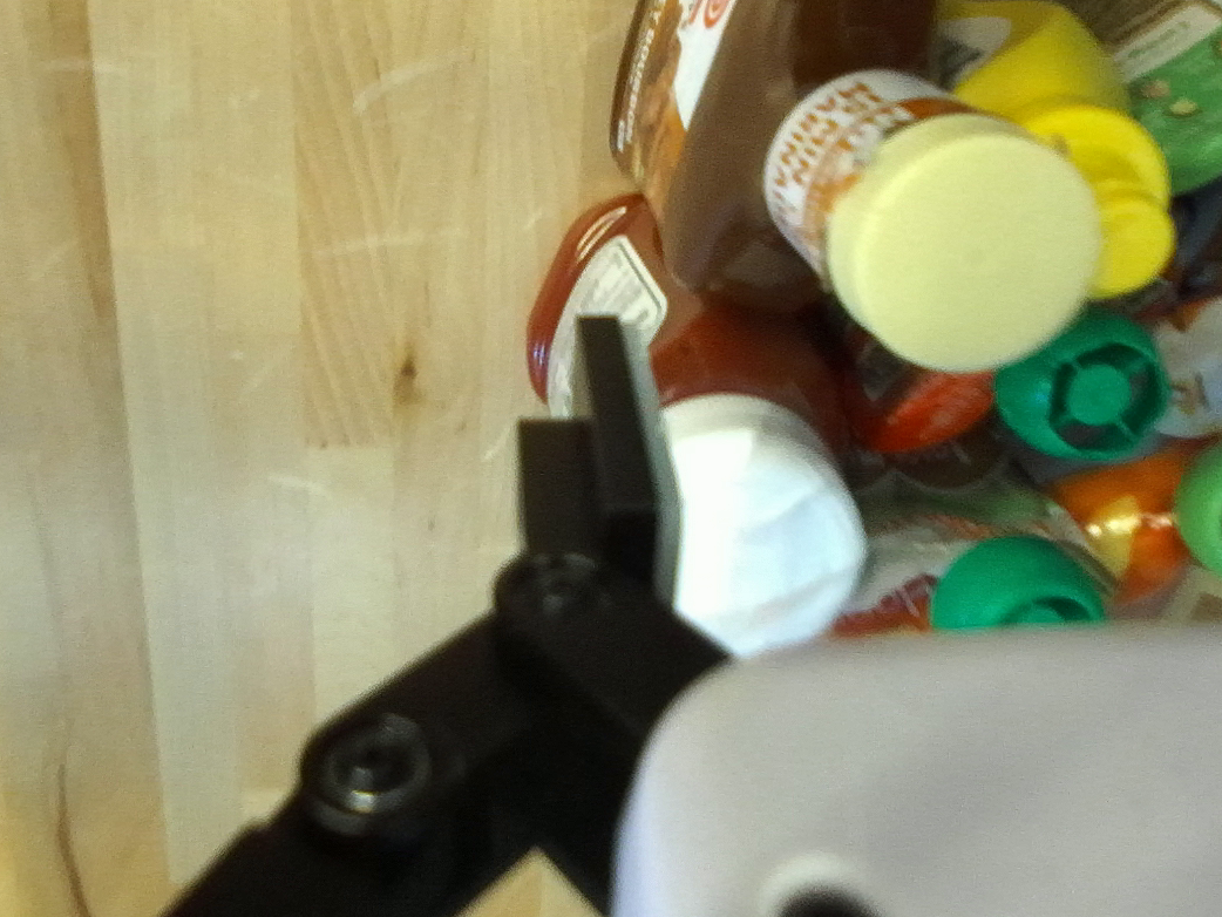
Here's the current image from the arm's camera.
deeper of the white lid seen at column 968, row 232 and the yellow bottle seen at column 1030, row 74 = the yellow bottle
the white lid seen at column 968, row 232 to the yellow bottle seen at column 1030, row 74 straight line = 9.8 centimetres
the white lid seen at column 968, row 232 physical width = 3.5 centimetres
